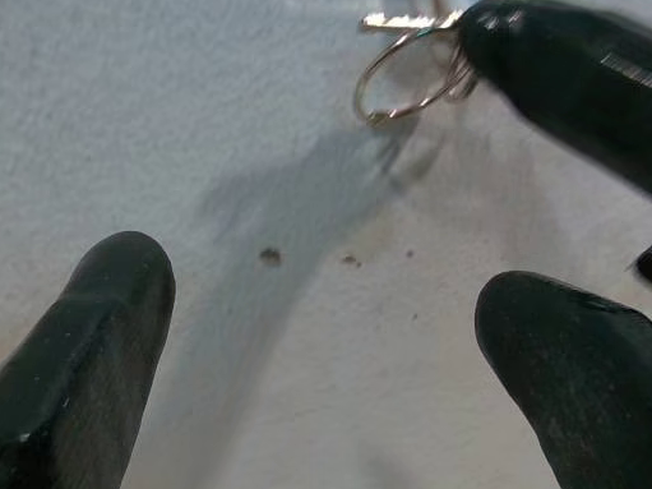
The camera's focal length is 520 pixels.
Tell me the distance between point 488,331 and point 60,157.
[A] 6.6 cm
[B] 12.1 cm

B

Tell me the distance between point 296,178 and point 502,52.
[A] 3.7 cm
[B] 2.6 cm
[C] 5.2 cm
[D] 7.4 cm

D

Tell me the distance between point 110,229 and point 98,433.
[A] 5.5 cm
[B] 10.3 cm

B

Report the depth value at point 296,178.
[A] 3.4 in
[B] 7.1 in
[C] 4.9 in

B

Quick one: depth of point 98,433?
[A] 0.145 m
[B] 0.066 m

B

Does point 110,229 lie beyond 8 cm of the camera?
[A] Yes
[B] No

A

